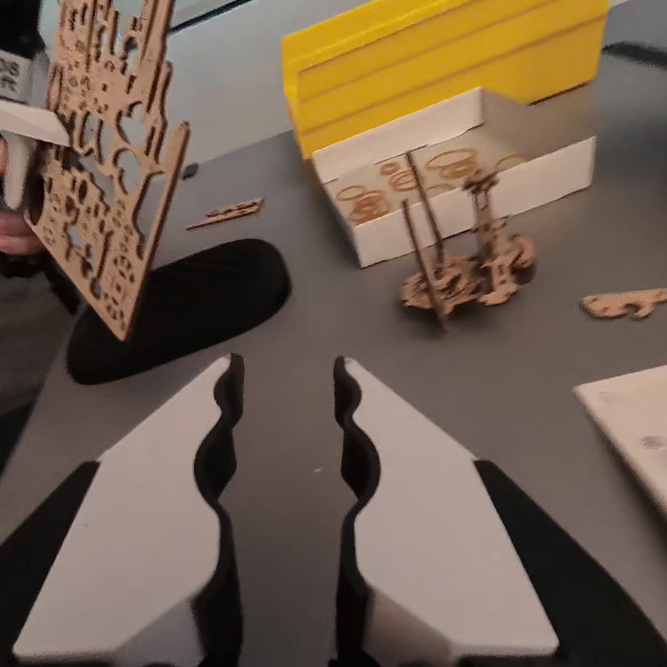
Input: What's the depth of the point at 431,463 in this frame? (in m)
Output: Estimated at 0.092 m.
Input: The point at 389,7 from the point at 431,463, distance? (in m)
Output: approx 0.677 m
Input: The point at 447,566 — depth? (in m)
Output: About 0.071 m from the camera.
